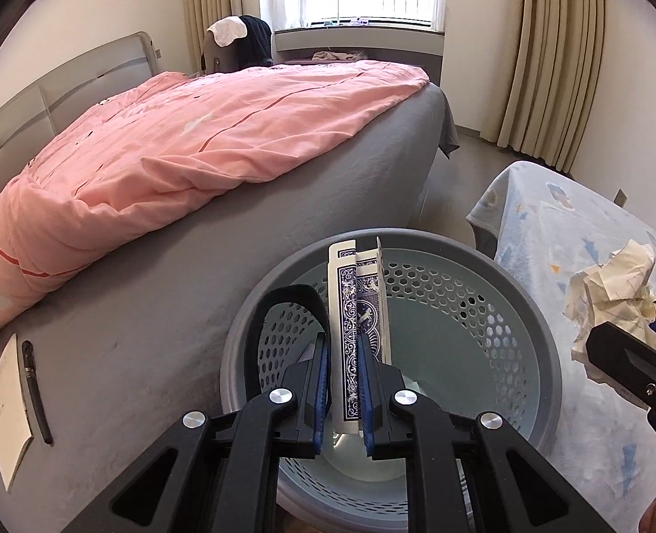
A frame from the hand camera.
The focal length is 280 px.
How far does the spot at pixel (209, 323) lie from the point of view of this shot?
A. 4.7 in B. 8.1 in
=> B.
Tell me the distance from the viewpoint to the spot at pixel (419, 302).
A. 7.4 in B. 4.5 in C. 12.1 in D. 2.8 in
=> C.
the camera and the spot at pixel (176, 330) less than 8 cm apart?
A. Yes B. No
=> B.
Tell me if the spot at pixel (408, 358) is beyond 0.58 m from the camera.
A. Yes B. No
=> B.
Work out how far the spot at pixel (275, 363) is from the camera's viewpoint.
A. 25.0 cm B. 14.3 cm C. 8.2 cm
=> A.
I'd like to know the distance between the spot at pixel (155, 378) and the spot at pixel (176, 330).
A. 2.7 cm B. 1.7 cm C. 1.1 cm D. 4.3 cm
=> D.
